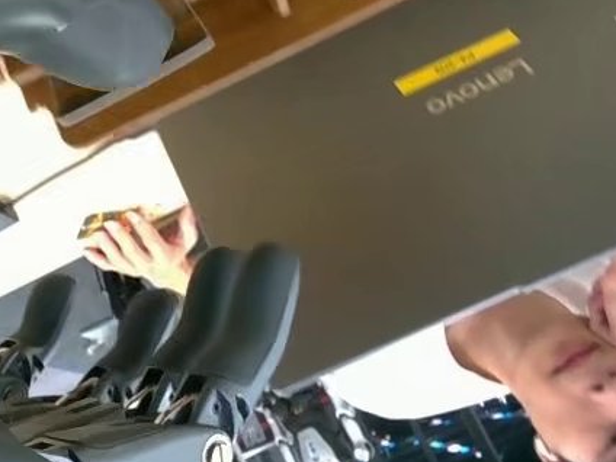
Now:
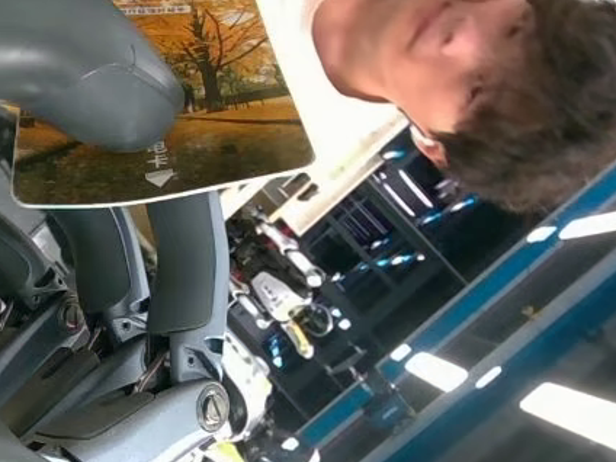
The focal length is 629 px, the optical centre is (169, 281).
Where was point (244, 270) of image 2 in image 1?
[294, 420]
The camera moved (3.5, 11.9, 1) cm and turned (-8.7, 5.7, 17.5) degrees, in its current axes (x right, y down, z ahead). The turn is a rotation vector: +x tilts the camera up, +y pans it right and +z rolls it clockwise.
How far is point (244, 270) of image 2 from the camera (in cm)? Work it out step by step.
Match in image 1: (294, 420)
Lens distortion: small
Corrected for the turn = (294, 420) rotated by (8.7, -5.7, -17.5) degrees = (250, 289)
Shift in y = 289 - 270 = 19 px
Pixels from centre = 289 - 281 = 8 px
Depth = (focal length × move down - pixels from centre × move ahead) / shift = (629 × 11.9 - 8 × 1) / 19 = (7485.1 - 8) / 19 = 7477.1 / 19 = 393.5 cm
